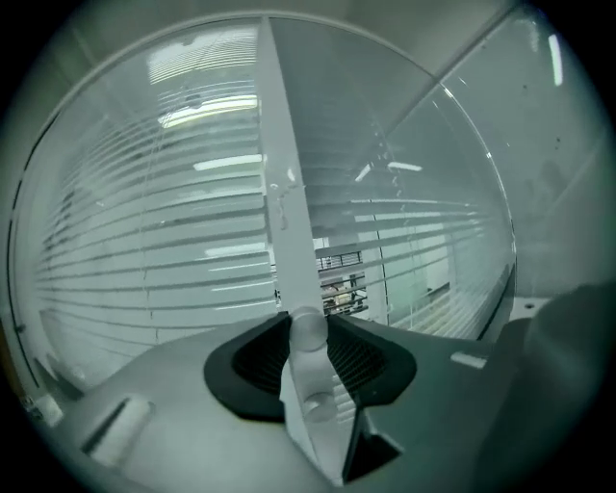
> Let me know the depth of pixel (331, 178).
Roughly 16.0 centimetres.
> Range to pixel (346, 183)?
Roughly 16.5 centimetres.
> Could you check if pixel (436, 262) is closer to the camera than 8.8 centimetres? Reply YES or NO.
NO.
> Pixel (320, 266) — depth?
Roughly 14.1 centimetres.
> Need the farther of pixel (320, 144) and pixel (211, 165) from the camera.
Pixel (320, 144).
